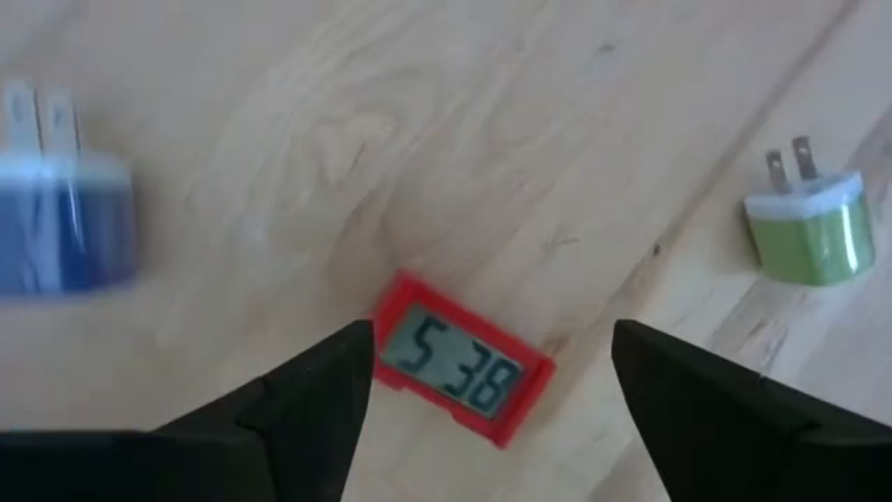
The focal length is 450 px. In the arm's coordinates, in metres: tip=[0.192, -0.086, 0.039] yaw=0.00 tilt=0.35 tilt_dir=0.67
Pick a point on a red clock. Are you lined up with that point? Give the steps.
Red clock: at (463, 377)
Going straight down, the gripper lands at: (449, 300)
Error right in the picture ≈ 0.004 m
Error up in the picture ≈ -0.026 m
Picture right, in the arm's axes = (cos(yaw), sin(yaw)) = (cos(0.00), sin(0.00)) = (1.000, 0.000)
Picture up, in the arm's axes = (-sin(yaw), cos(yaw)) = (0.000, 1.000)
Move = error right × picture right + error up × picture up = 0.004 × (1.000, 0.000) + (-0.026) × (0.000, 1.000) = (0.004, -0.026) m
Goal = tip + move = (0.192, -0.086) + (0.004, -0.026) = (0.196, -0.112) m
Length of the move = √(0.004² + (-0.026)²) = 0.026 m
Lined up (within 0.02 m)? 0.026 ≥ 0.02, so no
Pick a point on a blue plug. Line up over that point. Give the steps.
Blue plug: at (63, 222)
Going straight down, the gripper lands at: (449, 300)
Error right in the picture ≈ -0.098 m
Error up in the picture ≈ 0.028 m
Picture right, in the arm's axes = (cos(yaw), sin(yaw)) = (cos(0.00), sin(0.00)) = (1.000, 0.000)
Picture up, in the arm's axes = (-sin(yaw), cos(yaw)) = (0.000, 1.000)
Move = error right × picture right + error up × picture up = -0.098 × (1.000, 0.000) + 0.028 × (0.000, 1.000) = (-0.098, 0.028) m
Goal = tip + move = (0.192, -0.086) + (-0.098, 0.028) = (0.094, -0.058) m
Length of the move = √((-0.098)² + 0.028²) = 0.102 m
Lined up before the move (within 0.02 m)? 0.102 ≥ 0.02, so no
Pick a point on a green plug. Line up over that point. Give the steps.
Green plug: at (811, 232)
Going straight down, the gripper lands at: (449, 300)
Error right in the picture ≈ 0.123 m
Error up in the picture ≈ 0.020 m
Picture right, in the arm's axes = (cos(yaw), sin(yaw)) = (cos(0.00), sin(0.00)) = (1.000, 0.000)
Picture up, in the arm's axes = (-sin(yaw), cos(yaw)) = (0.000, 1.000)
Move = error right × picture right + error up × picture up = 0.123 × (1.000, 0.000) + 0.020 × (0.000, 1.000) = (0.123, 0.020) m
Goal = tip + move = (0.192, -0.086) + (0.123, 0.020) = (0.315, -0.066) m
Length of the move = √(0.123² + 0.020²) = 0.125 m
Lined up before the move (within 0.02 m)? 0.125 ≥ 0.02, so no
